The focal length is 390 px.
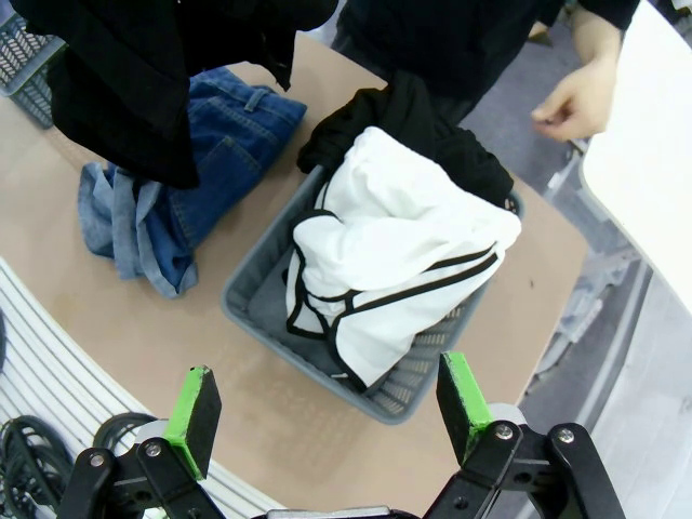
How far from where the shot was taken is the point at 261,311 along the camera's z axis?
483 millimetres

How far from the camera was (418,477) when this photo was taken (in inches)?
18.58

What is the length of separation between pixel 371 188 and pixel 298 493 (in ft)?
1.26

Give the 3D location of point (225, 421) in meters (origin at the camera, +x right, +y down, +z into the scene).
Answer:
(-0.151, 0.191, 0.453)

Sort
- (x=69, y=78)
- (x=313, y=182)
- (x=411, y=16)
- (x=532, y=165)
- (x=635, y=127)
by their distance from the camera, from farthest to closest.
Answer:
(x=532, y=165)
(x=635, y=127)
(x=411, y=16)
(x=313, y=182)
(x=69, y=78)

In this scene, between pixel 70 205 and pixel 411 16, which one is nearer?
pixel 70 205

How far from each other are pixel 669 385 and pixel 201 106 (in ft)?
5.78

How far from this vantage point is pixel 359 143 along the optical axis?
40.3cm

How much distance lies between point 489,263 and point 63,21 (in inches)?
16.97

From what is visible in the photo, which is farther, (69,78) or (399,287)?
(399,287)

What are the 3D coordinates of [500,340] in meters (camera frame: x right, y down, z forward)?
(0.220, 0.101, 0.527)

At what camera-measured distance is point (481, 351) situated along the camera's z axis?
51.9 cm

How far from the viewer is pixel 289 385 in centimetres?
47.4

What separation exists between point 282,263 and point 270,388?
0.523 feet

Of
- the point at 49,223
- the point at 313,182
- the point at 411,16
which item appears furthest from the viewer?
the point at 411,16

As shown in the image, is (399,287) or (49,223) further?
(49,223)

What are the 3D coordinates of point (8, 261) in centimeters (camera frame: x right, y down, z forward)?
(-51.4, -1.2, 43.9)

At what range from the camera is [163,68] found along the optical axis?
20.5 cm

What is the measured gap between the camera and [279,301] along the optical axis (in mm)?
489

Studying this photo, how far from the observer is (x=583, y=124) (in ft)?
1.36

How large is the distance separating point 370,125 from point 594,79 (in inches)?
11.91

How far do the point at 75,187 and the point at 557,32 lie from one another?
2.70 metres

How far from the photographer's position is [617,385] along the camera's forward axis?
1425 mm
